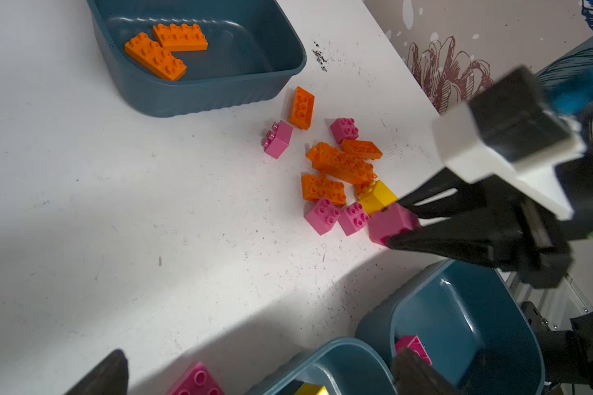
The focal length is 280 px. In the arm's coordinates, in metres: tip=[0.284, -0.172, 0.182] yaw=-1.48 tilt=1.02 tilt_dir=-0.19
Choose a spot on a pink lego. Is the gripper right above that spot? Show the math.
Pink lego: at (195, 394)
Spot straight below the gripper: (174, 363)
Gap right in the picture ≈ 0.014 m
Gap up in the picture ≈ -0.020 m
Picture right, in the arm's axes = (cos(yaw), sin(yaw)) = (cos(-1.48), sin(-1.48)) = (0.091, -0.996)
Picture up, in the arm's axes = (-sin(yaw), cos(yaw)) = (0.996, 0.091)
Move = gap right × picture right + gap up × picture up = 0.014 × (0.091, -0.996) + (-0.020) × (0.996, 0.091) = (-0.019, -0.016) m
New position = tip + move = (0.284, -0.172) + (-0.019, -0.016) = (0.265, -0.188) m
Distance to move = √((-0.019)² + (-0.016)²) = 0.025 m
Lined up (within 0.02 m)? 0.025 ≥ 0.02, so no
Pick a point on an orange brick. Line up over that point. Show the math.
Orange brick: at (178, 38)
Spot straight below the gripper: (174, 363)
Gap right in the picture ≈ -0.045 m
Gap up in the picture ≈ 0.337 m
Picture right, in the arm's axes = (cos(yaw), sin(yaw)) = (cos(-1.48), sin(-1.48)) = (0.091, -0.996)
Picture up, in the arm's axes = (-sin(yaw), cos(yaw)) = (0.996, 0.091)
Move = gap right × picture right + gap up × picture up = -0.045 × (0.091, -0.996) + 0.337 × (0.996, 0.091) = (0.332, 0.075) m
New position = tip + move = (0.284, -0.172) + (0.332, 0.075) = (0.616, -0.097) m
Distance to move = √(0.332² + 0.075²) = 0.340 m
Lined up already (within 0.02 m)? 0.340 ≥ 0.02, so no
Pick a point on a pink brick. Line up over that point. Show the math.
Pink brick: at (323, 215)
Spot straight below the gripper: (174, 363)
Gap right in the picture ≈ 0.153 m
Gap up in the picture ≈ 0.146 m
Picture right, in the arm's axes = (cos(yaw), sin(yaw)) = (cos(-1.48), sin(-1.48)) = (0.091, -0.996)
Picture up, in the arm's axes = (-sin(yaw), cos(yaw)) = (0.996, 0.091)
Move = gap right × picture right + gap up × picture up = 0.153 × (0.091, -0.996) + 0.146 × (0.996, 0.091) = (0.159, -0.139) m
New position = tip + move = (0.284, -0.172) + (0.159, -0.139) = (0.443, -0.311) m
Distance to move = √(0.159² + (-0.139)²) = 0.211 m
Lined up already (within 0.02 m)? 0.211 ≥ 0.02, so no
